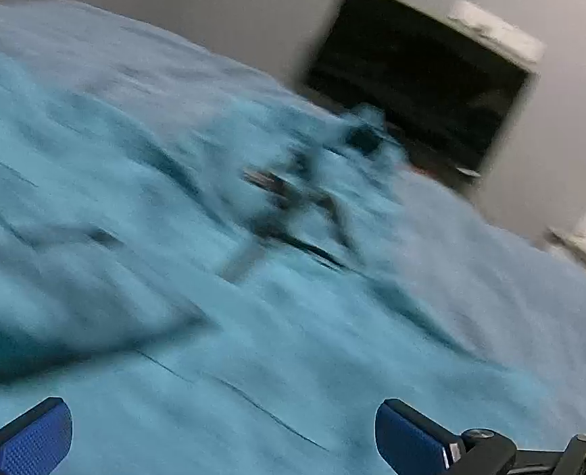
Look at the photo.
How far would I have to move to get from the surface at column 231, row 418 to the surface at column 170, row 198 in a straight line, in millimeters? 253
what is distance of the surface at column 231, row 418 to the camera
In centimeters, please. 27.5
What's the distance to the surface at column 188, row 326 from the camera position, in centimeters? 32.7
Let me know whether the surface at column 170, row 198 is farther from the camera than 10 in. Yes
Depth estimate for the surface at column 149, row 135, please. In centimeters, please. 51.1
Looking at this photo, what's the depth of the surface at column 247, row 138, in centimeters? 55.8
